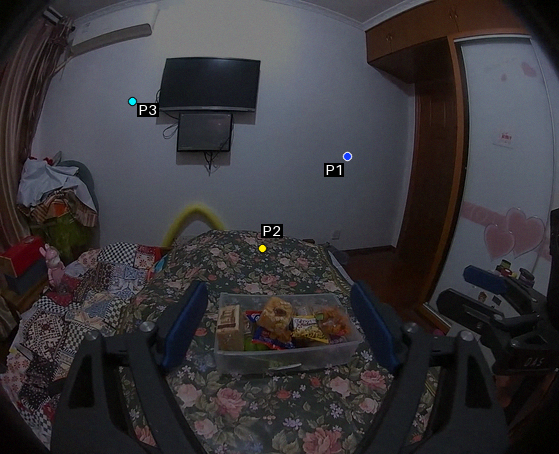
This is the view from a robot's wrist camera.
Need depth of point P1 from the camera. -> Its depth is about 70.8 inches.
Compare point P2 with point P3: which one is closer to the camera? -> Point P2, by the look of it.
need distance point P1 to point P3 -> Estimated: 73.2 inches.
